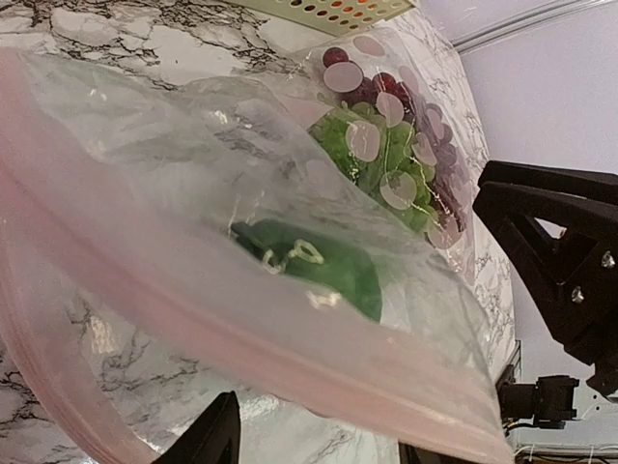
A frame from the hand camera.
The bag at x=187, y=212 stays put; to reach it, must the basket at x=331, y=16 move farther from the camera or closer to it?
closer
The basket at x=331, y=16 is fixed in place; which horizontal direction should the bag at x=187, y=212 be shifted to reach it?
right
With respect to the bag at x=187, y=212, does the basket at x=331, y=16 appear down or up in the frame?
up
